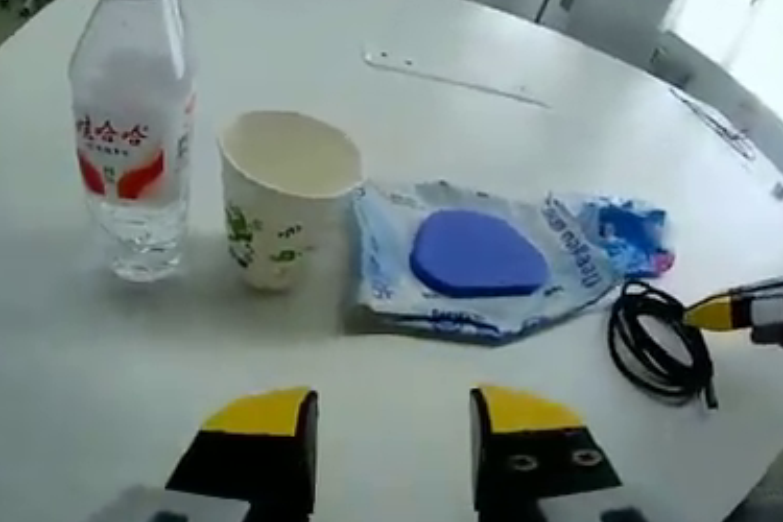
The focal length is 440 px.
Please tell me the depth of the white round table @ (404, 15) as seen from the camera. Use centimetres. 75.7
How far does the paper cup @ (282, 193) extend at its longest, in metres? 0.094
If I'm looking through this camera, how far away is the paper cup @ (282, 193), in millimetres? 182
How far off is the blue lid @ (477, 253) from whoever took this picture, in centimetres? 29.9
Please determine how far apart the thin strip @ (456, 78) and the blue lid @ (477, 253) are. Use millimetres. 347
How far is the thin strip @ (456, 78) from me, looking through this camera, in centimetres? 58.0
